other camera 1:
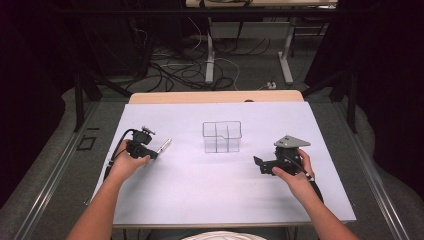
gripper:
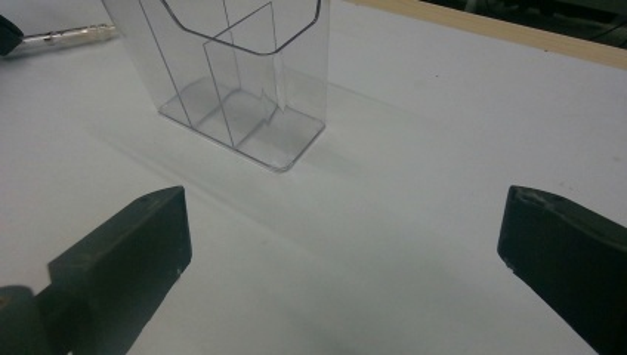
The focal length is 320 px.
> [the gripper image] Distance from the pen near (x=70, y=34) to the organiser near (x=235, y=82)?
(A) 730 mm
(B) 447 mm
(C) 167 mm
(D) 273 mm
D
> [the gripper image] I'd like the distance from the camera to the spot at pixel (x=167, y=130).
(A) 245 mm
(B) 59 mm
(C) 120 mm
A
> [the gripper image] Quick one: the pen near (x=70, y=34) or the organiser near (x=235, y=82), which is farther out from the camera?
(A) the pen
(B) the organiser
A
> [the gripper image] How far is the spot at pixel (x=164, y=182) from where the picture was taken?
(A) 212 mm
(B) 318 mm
A
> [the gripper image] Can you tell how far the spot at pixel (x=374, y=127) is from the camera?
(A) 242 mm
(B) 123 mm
A
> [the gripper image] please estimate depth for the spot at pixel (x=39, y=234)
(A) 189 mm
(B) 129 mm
A
